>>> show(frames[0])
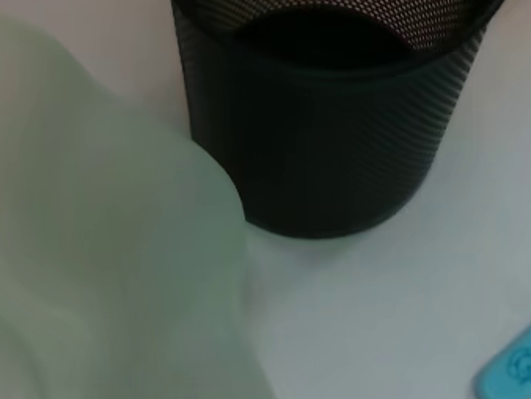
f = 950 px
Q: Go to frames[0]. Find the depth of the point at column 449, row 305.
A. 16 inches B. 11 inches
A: B
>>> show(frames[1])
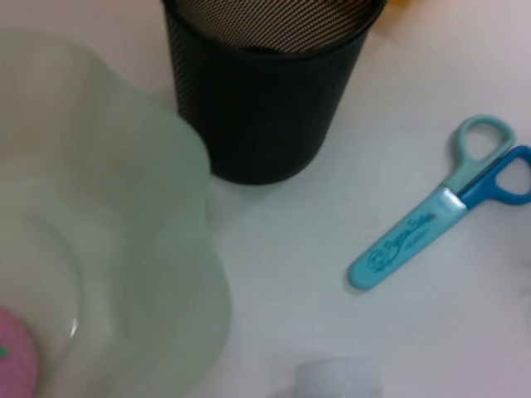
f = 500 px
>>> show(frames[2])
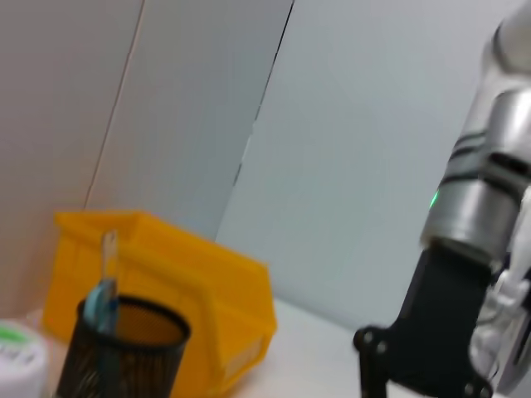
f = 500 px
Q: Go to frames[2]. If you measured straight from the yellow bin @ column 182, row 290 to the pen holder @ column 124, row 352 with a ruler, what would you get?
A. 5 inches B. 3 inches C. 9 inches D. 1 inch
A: A
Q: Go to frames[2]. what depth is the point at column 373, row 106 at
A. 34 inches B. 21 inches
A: A
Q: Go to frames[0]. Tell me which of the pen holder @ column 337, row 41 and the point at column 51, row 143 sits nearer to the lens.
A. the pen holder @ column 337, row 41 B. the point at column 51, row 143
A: B
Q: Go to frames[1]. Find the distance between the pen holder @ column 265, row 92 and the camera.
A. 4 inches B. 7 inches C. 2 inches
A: B
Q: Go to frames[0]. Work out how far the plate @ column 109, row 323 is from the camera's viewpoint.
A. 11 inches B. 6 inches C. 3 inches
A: A
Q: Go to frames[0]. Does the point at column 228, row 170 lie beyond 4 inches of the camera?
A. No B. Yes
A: B
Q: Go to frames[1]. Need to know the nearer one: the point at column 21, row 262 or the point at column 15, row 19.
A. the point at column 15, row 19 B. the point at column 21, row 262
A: B
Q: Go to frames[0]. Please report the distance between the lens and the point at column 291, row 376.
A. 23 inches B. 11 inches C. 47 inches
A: B
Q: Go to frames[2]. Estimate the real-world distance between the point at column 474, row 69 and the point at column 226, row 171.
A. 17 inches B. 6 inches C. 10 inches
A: A
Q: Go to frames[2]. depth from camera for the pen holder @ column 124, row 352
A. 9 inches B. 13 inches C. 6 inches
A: B
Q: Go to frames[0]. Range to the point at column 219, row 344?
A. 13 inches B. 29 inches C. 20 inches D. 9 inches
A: D
